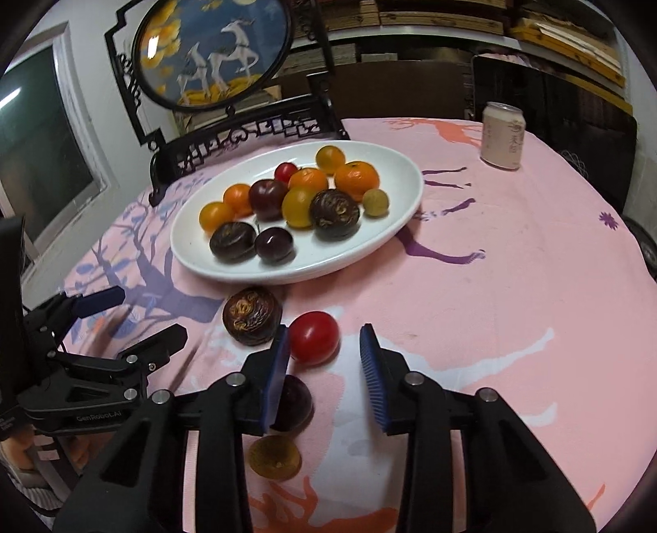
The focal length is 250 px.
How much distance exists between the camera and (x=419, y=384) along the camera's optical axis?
0.074 meters

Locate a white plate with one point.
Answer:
(192, 254)

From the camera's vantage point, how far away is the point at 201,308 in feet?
0.622

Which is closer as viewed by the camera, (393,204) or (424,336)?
(424,336)

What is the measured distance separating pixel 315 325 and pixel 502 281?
140 millimetres

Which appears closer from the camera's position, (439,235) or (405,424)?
(405,424)

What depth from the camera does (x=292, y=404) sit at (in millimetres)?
108

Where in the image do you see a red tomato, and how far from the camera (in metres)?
(313, 335), 0.133 metres

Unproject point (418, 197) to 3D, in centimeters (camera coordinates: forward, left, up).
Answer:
(18.2, -7.3, 5.4)

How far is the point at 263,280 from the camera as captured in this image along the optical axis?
152mm

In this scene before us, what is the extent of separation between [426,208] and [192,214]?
0.252 meters

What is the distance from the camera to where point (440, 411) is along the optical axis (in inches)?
2.39

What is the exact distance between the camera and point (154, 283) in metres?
0.223

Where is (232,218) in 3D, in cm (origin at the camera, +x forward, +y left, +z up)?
(23.3, 9.0, 4.8)

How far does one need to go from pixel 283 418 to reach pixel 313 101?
0.472 m

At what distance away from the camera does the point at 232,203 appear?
0.246m

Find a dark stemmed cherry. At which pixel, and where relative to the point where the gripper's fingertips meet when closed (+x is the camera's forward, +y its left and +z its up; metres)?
[294,403], offset (-0.020, 0.016, -0.029)

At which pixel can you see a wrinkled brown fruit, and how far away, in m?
(251, 315), 0.153 m

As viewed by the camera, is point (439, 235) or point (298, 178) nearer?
point (439, 235)

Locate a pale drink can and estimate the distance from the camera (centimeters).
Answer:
[503,135], 23.8 centimeters

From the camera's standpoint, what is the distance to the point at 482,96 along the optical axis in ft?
2.193

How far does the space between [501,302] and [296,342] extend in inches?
5.48

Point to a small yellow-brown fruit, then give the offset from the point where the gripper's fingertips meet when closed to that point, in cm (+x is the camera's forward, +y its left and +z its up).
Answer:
(274, 456), offset (-3.9, 2.4, -5.0)
